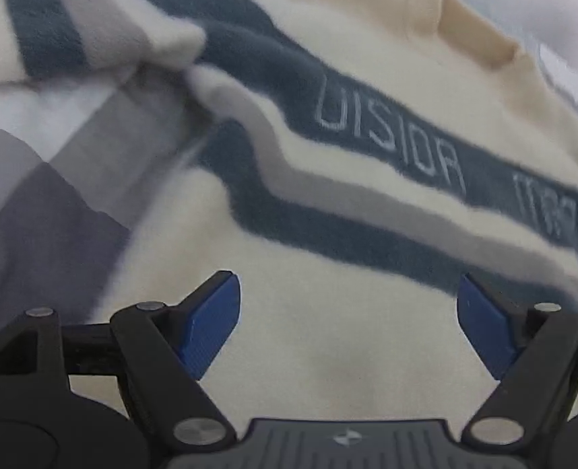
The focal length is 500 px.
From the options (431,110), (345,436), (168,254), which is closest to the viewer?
(345,436)

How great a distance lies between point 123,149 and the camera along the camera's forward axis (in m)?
0.25

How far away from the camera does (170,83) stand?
0.29 meters

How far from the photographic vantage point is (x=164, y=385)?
7.8cm

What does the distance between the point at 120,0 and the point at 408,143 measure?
219mm

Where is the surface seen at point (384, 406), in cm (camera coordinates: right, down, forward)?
(4.1, 7.9, 22.0)

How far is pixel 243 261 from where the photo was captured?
23.4 cm

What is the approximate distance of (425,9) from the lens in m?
0.45

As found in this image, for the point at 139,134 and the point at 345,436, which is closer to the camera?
the point at 345,436

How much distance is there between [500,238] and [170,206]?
0.23 meters

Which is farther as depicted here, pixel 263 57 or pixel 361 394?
pixel 263 57

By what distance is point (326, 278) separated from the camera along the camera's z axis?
0.25 metres

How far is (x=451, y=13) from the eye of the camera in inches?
18.62

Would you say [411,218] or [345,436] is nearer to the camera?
[345,436]

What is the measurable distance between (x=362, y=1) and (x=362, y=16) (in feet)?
0.05

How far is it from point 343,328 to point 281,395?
4.8 cm

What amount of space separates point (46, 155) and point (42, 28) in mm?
68

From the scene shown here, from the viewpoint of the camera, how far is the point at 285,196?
0.889ft

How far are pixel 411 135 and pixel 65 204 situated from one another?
0.814 ft

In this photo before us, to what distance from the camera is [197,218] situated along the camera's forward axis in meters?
0.21

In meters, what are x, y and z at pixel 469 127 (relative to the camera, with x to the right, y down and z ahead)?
(0.157, -0.092, 0.419)

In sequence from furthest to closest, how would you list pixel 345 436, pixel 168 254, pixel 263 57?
pixel 263 57, pixel 168 254, pixel 345 436

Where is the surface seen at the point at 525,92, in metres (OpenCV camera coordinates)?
(0.255, -0.151, 0.496)
